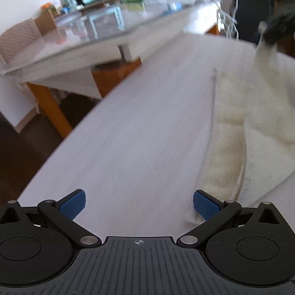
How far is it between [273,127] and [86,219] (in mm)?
258

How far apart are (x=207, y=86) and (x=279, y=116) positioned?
132mm

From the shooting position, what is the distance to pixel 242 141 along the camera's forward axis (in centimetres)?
18.8

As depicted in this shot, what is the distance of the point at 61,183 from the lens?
0.20 metres

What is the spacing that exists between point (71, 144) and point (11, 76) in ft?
1.20

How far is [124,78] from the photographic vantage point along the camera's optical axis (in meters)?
0.33

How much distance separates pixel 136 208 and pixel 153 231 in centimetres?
3.1

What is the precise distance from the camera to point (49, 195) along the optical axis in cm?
19.2

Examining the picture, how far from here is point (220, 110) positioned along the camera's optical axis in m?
0.22

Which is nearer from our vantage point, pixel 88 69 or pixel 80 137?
pixel 80 137

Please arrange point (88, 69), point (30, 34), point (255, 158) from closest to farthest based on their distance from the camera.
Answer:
point (255, 158) → point (88, 69) → point (30, 34)

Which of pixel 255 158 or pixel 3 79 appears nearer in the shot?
pixel 255 158

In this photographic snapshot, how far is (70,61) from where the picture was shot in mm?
286

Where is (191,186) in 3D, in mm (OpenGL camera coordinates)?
(46, -41, -172)

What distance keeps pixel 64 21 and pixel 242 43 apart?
168.2cm

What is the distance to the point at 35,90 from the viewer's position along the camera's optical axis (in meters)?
0.69

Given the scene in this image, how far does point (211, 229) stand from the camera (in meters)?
0.07

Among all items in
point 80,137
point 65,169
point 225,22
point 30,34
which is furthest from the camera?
point 30,34

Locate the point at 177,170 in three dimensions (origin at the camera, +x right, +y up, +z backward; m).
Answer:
(0.033, -0.025, -0.186)

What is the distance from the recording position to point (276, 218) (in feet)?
0.22

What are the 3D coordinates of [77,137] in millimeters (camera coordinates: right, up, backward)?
(-108, 15, -246)

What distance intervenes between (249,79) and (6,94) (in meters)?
1.79

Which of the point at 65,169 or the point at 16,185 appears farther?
the point at 16,185
